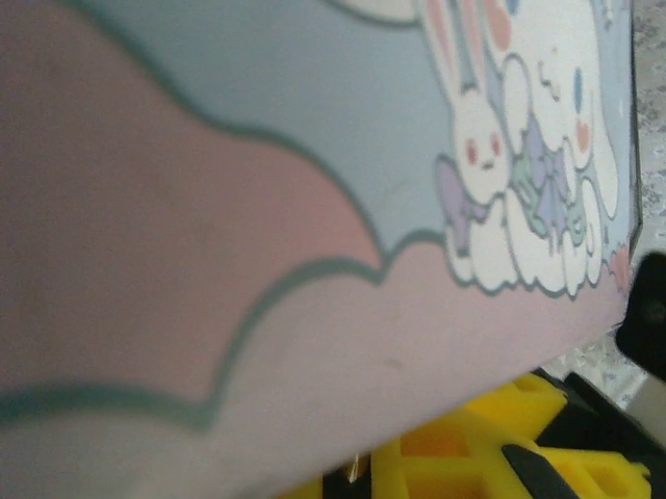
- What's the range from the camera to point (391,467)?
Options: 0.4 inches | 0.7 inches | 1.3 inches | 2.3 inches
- 2.3 inches
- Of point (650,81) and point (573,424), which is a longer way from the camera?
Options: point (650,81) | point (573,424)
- point (650,81)
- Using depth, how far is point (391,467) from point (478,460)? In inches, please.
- 0.5 inches
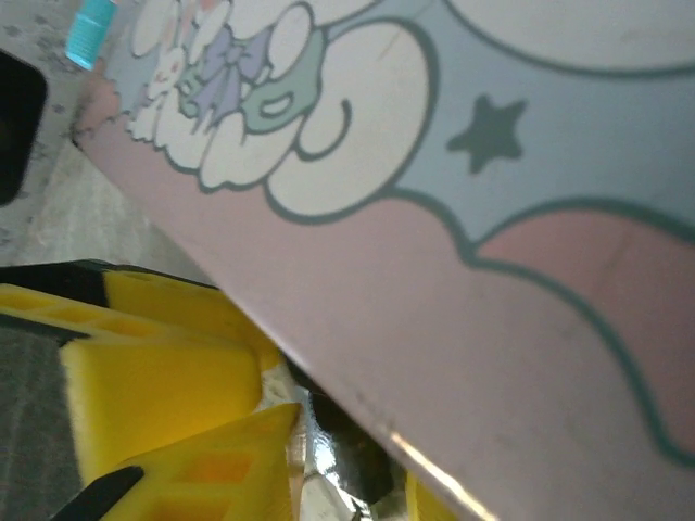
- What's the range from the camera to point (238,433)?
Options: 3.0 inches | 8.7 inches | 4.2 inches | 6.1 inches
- 3.0 inches
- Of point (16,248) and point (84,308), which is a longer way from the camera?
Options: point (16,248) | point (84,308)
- point (16,248)
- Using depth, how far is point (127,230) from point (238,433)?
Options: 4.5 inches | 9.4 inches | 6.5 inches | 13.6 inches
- 9.4 inches
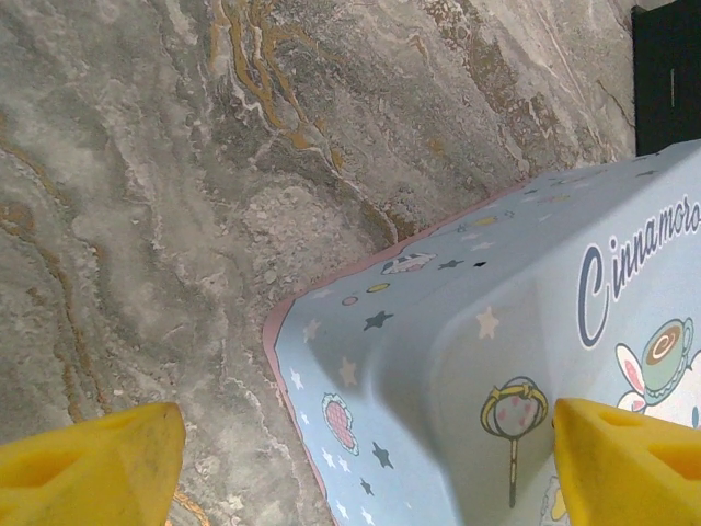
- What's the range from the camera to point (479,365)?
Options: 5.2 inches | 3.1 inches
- 3.1 inches
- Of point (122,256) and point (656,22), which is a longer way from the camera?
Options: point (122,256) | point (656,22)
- point (656,22)
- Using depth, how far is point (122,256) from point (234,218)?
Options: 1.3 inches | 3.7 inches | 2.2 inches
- 1.3 inches
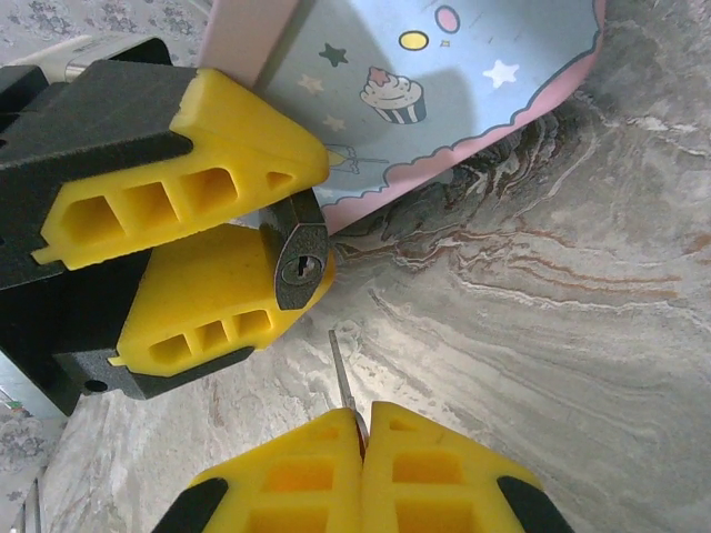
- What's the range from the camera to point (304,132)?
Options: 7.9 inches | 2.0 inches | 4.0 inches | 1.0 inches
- 4.0 inches
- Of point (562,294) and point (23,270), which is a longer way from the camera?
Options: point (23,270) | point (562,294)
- point (562,294)
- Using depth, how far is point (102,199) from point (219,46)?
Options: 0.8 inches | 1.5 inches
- 1.5 inches
